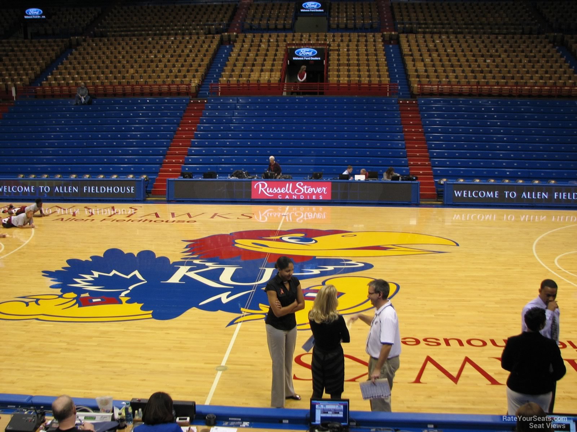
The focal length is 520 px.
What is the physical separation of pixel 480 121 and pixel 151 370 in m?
22.1

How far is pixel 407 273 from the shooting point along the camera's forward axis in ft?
34.3

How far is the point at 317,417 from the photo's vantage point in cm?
424

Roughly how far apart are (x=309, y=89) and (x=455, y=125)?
7.59m

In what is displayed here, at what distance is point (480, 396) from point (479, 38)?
2819cm

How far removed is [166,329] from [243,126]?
18290 mm

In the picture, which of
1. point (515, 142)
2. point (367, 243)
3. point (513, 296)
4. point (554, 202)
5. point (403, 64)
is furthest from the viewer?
point (403, 64)

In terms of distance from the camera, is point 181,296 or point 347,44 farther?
point 347,44

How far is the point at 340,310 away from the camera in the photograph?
27.0ft

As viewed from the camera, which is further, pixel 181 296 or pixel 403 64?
pixel 403 64

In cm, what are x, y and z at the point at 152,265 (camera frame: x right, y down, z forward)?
(-285, 104, 1094)

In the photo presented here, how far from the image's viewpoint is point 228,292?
9281 mm

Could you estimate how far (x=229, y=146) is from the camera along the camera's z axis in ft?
78.4

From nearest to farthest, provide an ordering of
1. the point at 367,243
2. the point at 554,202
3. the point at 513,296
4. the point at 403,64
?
the point at 513,296 → the point at 367,243 → the point at 554,202 → the point at 403,64

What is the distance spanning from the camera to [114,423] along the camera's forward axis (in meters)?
4.23

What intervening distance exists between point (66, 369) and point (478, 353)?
513 centimetres

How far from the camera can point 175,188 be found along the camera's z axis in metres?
20.5

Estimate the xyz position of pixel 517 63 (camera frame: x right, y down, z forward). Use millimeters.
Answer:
(12045, -8046, 27375)

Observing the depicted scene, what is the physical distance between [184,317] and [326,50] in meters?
24.5

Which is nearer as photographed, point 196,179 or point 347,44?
point 196,179

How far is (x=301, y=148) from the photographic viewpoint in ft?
76.8

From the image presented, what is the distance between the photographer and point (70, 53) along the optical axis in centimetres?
3116

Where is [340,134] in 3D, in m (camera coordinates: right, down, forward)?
(2.41, -3.77, 24.05)
